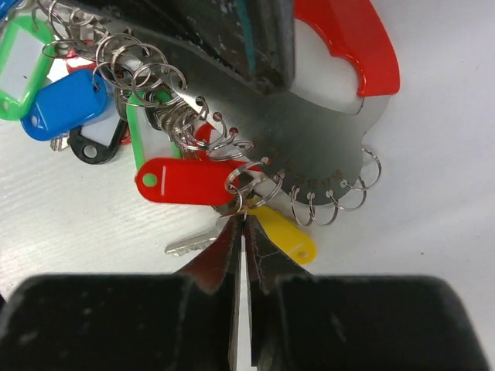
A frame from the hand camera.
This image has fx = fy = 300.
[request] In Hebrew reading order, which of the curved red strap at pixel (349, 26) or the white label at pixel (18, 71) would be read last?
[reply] the white label
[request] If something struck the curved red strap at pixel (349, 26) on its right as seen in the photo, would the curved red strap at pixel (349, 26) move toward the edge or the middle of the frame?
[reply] the middle
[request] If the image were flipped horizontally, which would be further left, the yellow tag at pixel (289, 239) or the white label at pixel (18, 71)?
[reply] the yellow tag
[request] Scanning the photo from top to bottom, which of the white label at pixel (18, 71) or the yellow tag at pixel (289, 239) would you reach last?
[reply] the yellow tag
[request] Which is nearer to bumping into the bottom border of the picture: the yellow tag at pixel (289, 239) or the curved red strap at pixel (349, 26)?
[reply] the yellow tag
